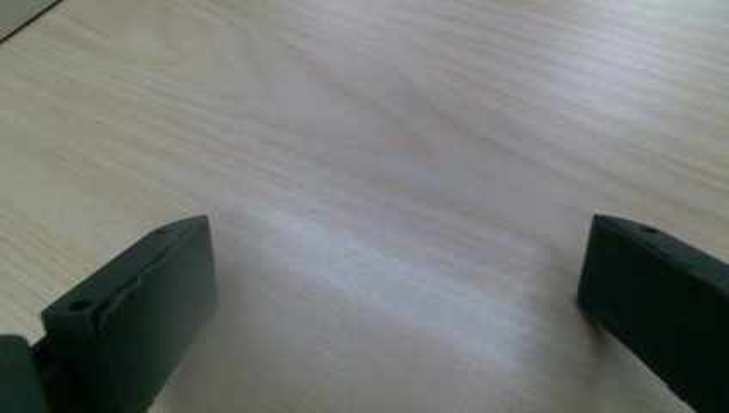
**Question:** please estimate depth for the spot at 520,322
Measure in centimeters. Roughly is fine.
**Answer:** Its depth is about 11 cm.

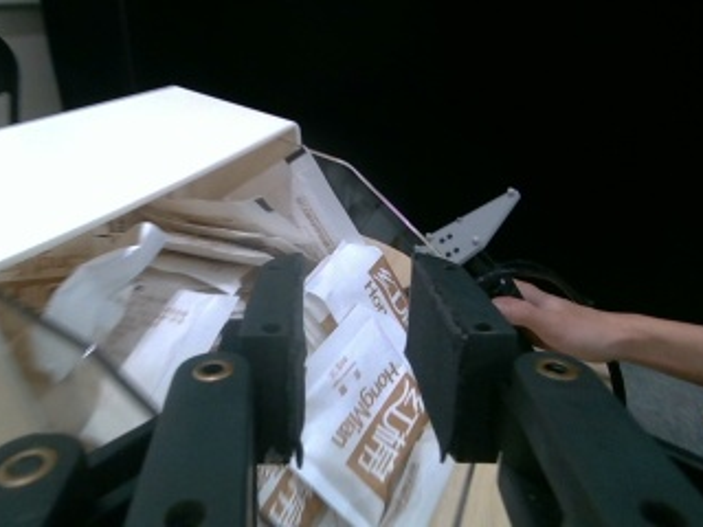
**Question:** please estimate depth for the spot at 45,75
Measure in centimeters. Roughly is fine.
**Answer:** Its depth is about 125 cm.

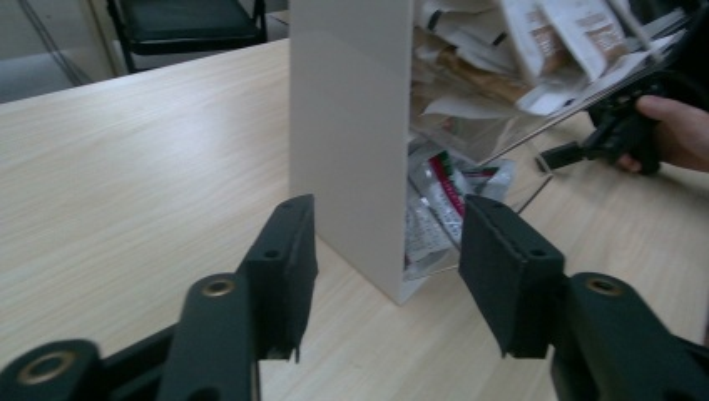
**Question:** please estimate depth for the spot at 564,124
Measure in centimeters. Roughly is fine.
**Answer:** Its depth is about 50 cm.

